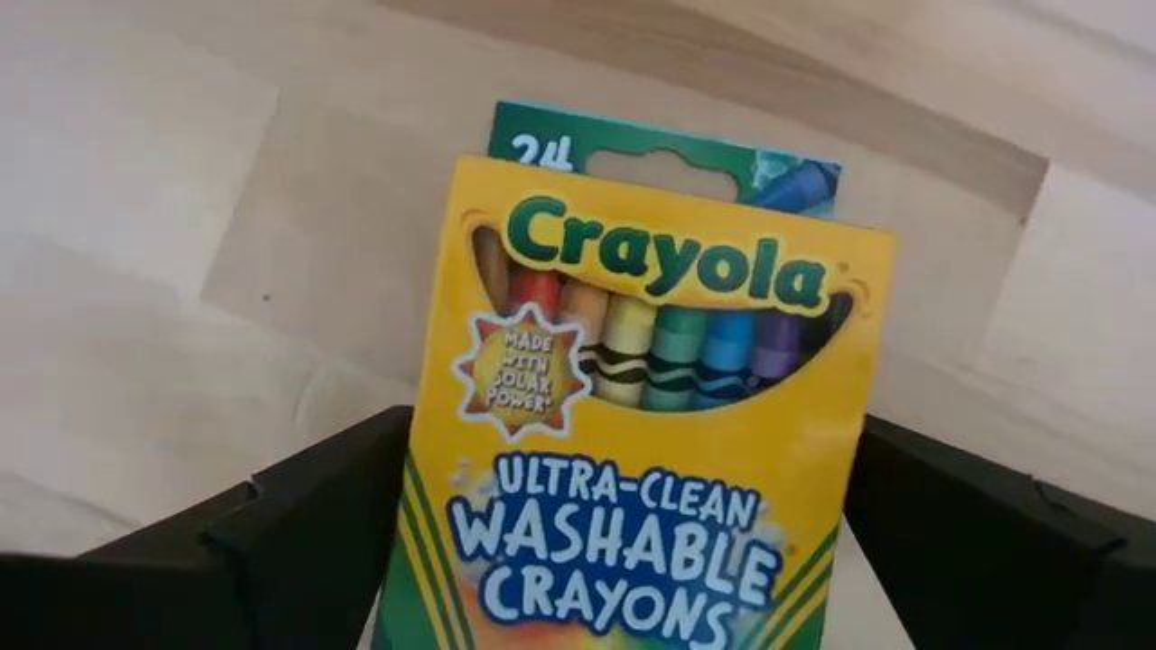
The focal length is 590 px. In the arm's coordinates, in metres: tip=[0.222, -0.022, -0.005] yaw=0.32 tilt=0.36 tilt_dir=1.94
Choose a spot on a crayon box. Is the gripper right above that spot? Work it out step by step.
Crayon box: at (620, 524)
Where the gripper would land: (630, 426)
Gap right in the image ≈ -0.003 m
Gap up in the image ≈ -0.009 m
Image right, in the arm's axes = (cos(yaw), sin(yaw)) = (cos(0.32), sin(0.32)) = (0.949, 0.315)
Image up, in the arm's axes = (-sin(yaw), cos(yaw)) = (-0.315, 0.949)
Move = gap right × image right + gap up × image up = -0.003 × (0.949, 0.315) + (-0.009) × (-0.315, 0.949) = (0.000, -0.009) m
New position = tip + move = (0.222, -0.022) + (0.000, -0.009) = (0.222, -0.031) m
Distance to move = √(0.000² + (-0.009)²) = 0.009 m
Lined up (within 0.02 m)? 0.009 < 0.02, so yes
